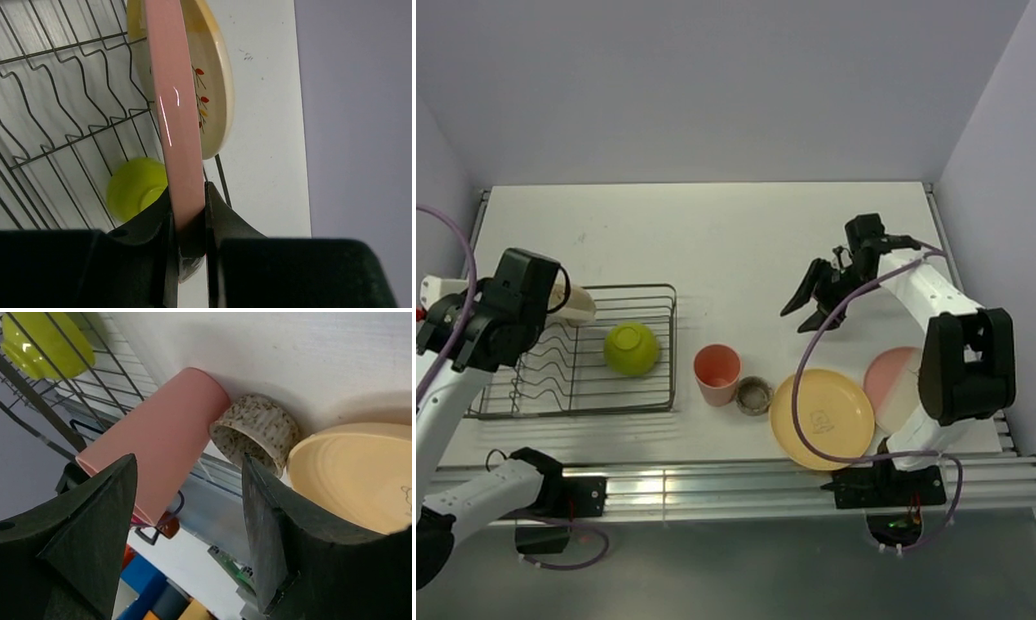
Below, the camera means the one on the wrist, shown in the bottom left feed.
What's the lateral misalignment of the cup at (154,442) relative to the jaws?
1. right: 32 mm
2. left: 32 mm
2. left: 32 mm
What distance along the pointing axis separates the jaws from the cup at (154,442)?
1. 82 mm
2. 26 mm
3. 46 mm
1. 82 mm
